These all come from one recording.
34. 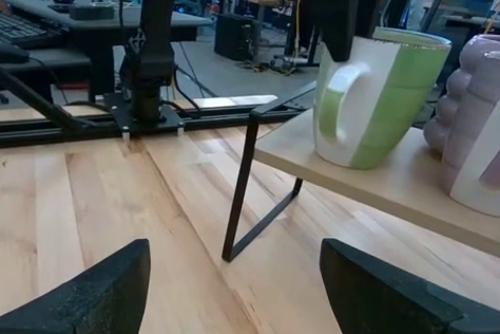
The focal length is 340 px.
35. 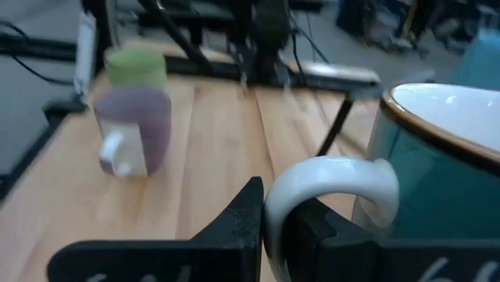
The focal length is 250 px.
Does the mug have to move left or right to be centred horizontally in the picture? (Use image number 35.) Right
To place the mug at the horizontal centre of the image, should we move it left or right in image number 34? Left
